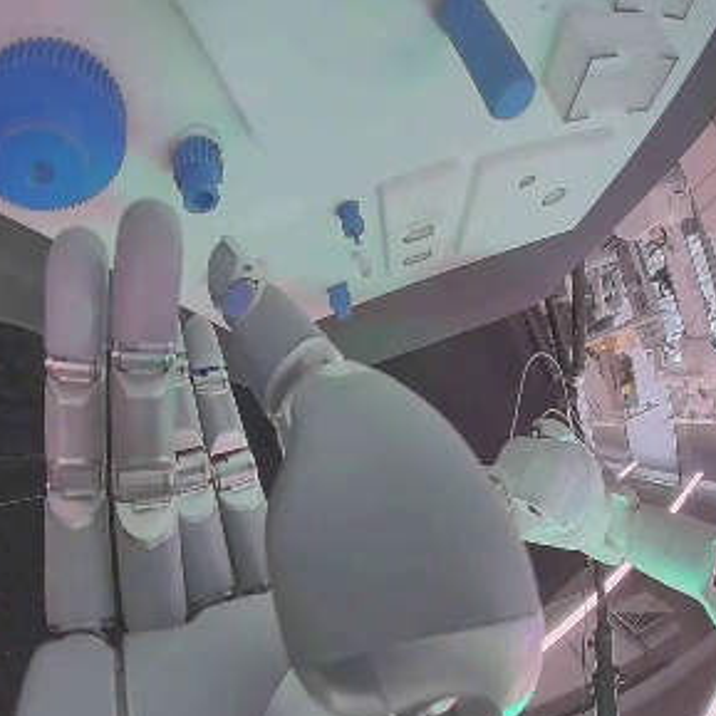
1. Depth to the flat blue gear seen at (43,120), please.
0.061m
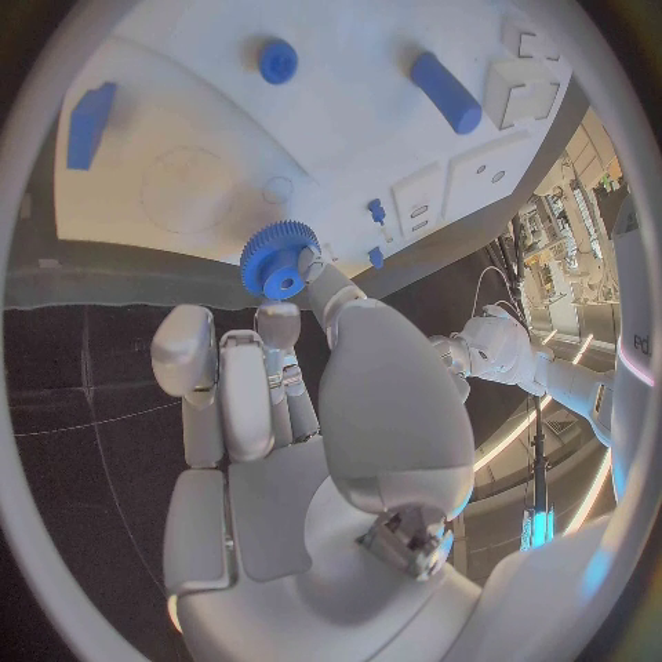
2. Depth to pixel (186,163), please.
0.069m
